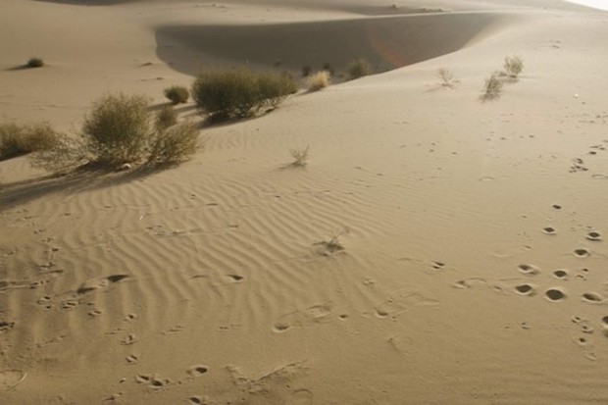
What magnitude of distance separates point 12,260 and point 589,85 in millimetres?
12589

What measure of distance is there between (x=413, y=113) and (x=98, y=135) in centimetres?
605

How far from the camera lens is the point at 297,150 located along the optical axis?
8.52m

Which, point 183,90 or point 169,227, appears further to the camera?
point 183,90

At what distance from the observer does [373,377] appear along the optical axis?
10.4ft

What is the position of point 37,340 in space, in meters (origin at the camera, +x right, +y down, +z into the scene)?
(-1.90, 0.99, 3.70)

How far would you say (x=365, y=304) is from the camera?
3.90m

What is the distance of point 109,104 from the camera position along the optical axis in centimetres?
820

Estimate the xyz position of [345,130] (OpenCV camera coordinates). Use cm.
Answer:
(78, -135, 976)

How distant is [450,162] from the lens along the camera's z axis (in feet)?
23.8

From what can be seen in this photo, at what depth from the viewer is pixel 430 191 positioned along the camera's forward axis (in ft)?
20.4

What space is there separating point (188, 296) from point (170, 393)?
1.07m

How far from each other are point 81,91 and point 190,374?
18.6 metres

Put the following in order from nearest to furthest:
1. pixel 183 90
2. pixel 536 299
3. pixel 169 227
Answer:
pixel 536 299, pixel 169 227, pixel 183 90

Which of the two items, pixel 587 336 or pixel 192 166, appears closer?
pixel 587 336

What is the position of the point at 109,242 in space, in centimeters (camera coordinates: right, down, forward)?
(-191, 40, 510)

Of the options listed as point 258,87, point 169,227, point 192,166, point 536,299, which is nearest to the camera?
point 536,299

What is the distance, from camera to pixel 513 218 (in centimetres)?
530

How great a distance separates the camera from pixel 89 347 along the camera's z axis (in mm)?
3578

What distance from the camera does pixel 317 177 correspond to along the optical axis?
6.98 meters

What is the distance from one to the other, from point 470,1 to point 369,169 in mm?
72974

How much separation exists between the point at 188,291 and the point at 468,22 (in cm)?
3270
